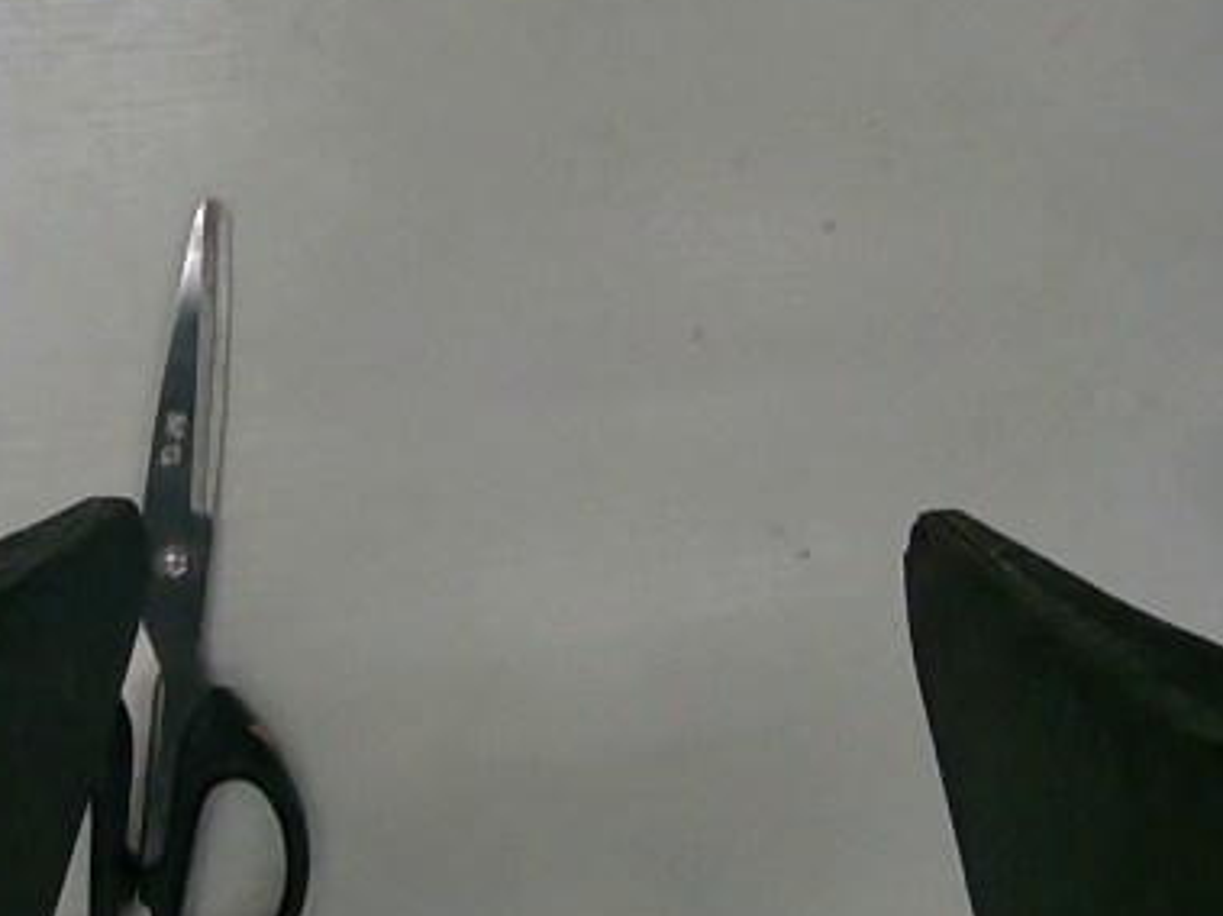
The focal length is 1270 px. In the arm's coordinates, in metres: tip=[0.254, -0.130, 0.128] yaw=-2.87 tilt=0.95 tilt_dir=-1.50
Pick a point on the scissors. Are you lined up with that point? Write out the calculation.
Scissors: at (208, 743)
Where the gripper would land if it went straight down: (394, 485)
Offset right in the image ≈ -0.036 m
Offset up in the image ≈ -0.049 m
Image right, in the arm's axes = (cos(yaw), sin(yaw)) = (cos(-2.87), sin(-2.87)) = (-0.963, -0.268)
Image up, in the arm's axes = (-sin(yaw), cos(yaw)) = (0.268, -0.963)
Move = offset right × image right + offset up × image up = -0.036 × (-0.963, -0.268) + (-0.049) × (0.268, -0.963) = (0.022, 0.057) m
Target = tip + move = (0.254, -0.130) + (0.022, 0.057) = (0.276, -0.073) m
Length of the move = √(0.022² + 0.057²) = 0.061 m
Lined up (within 0.02 m)? 0.061 ≥ 0.02, so no
